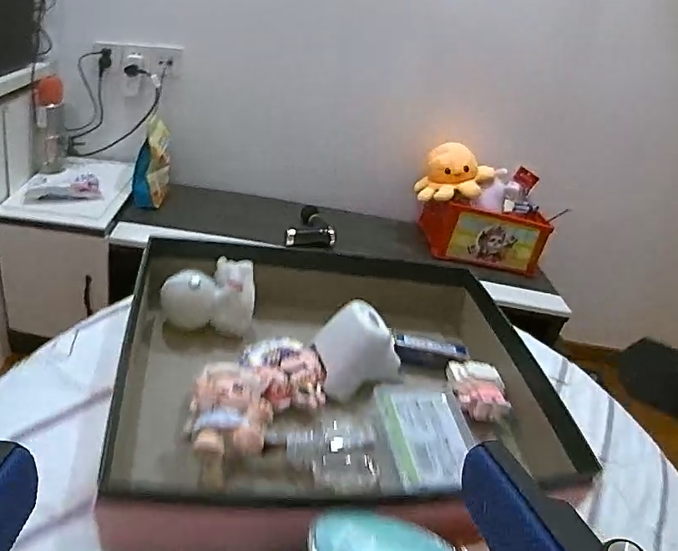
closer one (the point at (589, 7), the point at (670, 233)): the point at (589, 7)
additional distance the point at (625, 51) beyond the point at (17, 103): 27.4 cm
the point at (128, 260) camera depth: 109.6 cm
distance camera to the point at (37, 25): 107.8 cm
